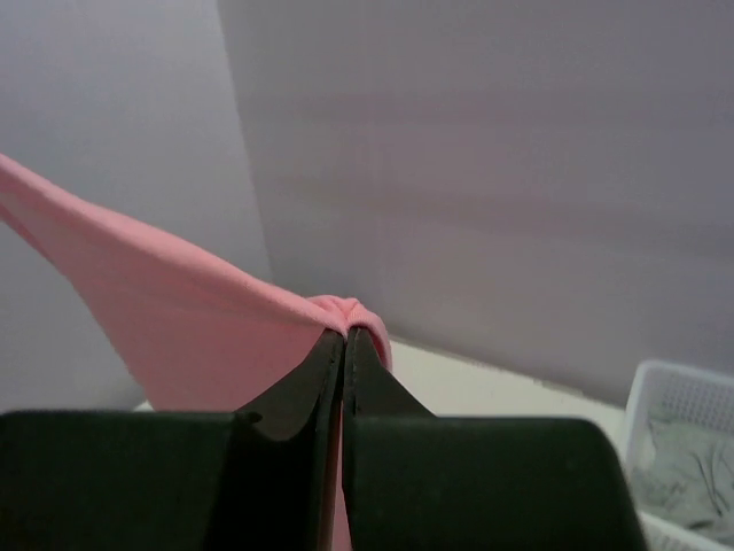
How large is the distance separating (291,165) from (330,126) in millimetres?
160

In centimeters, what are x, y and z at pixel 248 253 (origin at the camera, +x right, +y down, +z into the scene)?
(-32.2, -7.9, 121.5)

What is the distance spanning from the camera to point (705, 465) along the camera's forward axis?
70.6 centimetres

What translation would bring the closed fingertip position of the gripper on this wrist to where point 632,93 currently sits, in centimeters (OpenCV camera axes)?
(39.5, -29.3, 50.1)

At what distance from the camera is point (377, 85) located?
0.867 m

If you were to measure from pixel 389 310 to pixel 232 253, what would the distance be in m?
0.435

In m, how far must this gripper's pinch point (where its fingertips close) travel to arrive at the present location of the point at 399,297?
0.937

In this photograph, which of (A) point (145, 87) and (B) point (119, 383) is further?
(B) point (119, 383)

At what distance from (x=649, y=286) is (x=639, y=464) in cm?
29.3

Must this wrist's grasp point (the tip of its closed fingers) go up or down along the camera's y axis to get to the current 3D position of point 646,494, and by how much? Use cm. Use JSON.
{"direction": "down", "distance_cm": 29.8}

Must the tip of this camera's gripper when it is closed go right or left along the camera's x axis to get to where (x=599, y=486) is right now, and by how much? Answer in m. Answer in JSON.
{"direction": "right", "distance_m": 0.022}

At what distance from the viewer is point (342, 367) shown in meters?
0.102

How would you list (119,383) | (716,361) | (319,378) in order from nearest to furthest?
1. (319,378)
2. (716,361)
3. (119,383)

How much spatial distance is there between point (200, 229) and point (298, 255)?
0.263 metres

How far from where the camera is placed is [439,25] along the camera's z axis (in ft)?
2.475

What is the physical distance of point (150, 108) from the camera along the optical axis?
2.982 ft

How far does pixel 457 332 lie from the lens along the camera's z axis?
3.386 ft

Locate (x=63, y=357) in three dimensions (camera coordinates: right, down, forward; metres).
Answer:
(-0.597, 0.147, 0.873)

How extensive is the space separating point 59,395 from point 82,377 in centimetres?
5.0

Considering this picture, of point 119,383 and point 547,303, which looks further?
point 119,383

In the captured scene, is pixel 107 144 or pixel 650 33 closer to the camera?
pixel 650 33

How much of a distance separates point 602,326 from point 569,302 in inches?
2.89

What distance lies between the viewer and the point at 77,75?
0.789 m

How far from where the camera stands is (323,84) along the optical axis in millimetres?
930

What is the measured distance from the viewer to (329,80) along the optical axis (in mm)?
919

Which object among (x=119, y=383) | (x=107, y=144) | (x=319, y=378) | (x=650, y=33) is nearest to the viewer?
(x=319, y=378)

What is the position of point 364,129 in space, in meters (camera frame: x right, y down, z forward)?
(-0.007, -0.316, 0.927)
